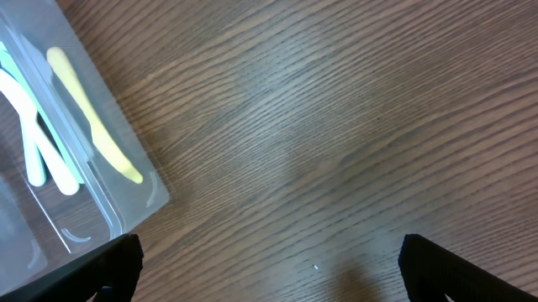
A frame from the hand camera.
To reach the white plastic utensil handle seen at (12, 89), how far do I go left or right, up or down, forward or back?
A) left by 29.0 cm; up by 0.7 cm; forward by 23.4 cm
B) right by 29.0 cm; up by 0.7 cm; forward by 23.4 cm
A
Ignoring left-right and up-down, how far ahead of the fingers along the gripper's axis is the yellow utensil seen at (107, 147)?
A) 19.4 cm
B) 9.3 cm
C) 4.5 cm
D) 2.2 cm
A
Where does the yellow utensil sit, left or right, with respect to the gripper?
A) left
B) right
A
